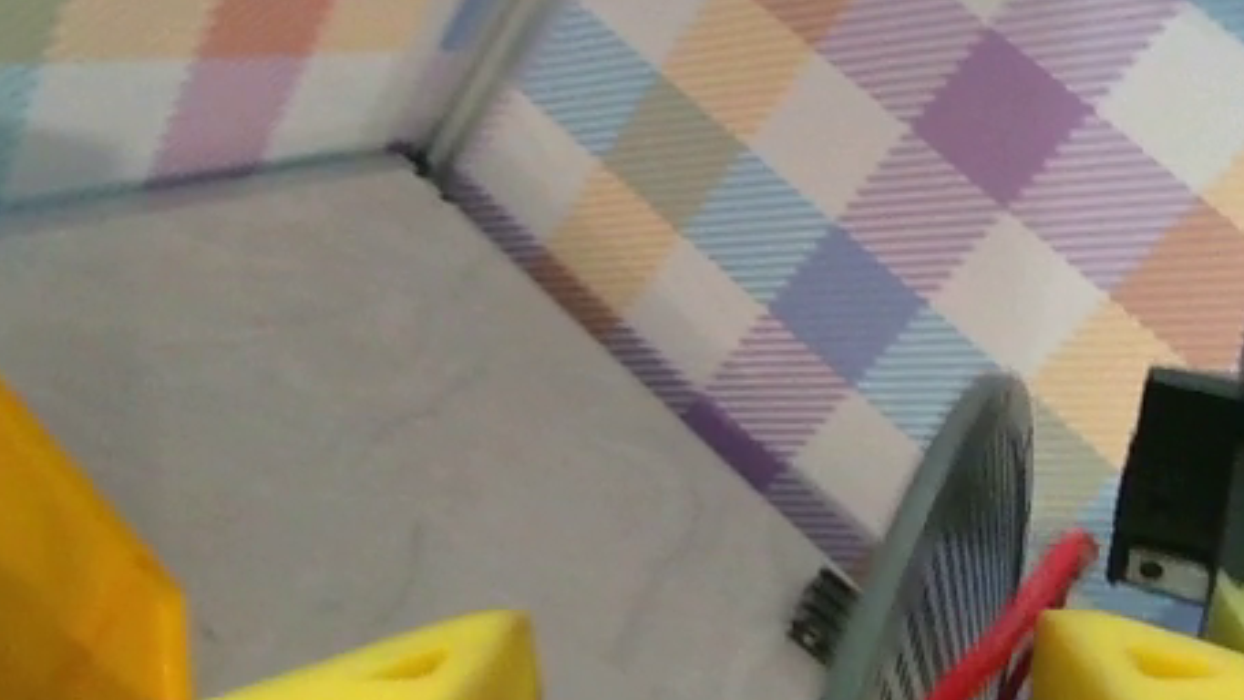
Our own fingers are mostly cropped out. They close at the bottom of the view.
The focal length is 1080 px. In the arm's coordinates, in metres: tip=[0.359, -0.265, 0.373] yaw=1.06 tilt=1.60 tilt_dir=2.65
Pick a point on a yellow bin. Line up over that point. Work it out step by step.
Yellow bin: at (56, 641)
Spot straight below the gripper: below the image
Gap right in the image ~ -0.102 m
Gap up in the image ~ 0.218 m
Image right, in the arm's axes = (cos(yaw), sin(yaw)) = (cos(1.06), sin(1.06)) = (0.489, 0.872)
Image up, in the arm's axes = (-sin(yaw), cos(yaw)) = (-0.872, 0.489)
Move = gap right * image right + gap up * image up = -0.102 * (0.489, 0.872) + 0.218 * (-0.872, 0.489) = (-0.240, 0.018) m
Goal = tip + move = (0.359, -0.265) + (-0.240, 0.018) = (0.119, -0.247) m
Length of the move = sqrt((-0.240)**2 + 0.018**2) = 0.241 m
Already lined up (within 0.02 m)? 0.241 >= 0.02, so no
